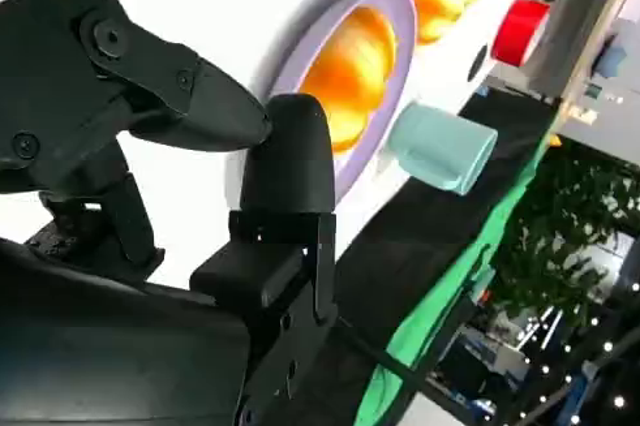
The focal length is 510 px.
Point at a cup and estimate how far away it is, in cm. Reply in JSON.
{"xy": [438, 146], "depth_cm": 53.1}
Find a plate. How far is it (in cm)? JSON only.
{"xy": [392, 0], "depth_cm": 35.3}
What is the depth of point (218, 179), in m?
0.320
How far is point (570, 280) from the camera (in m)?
4.067
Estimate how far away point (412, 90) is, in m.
0.554
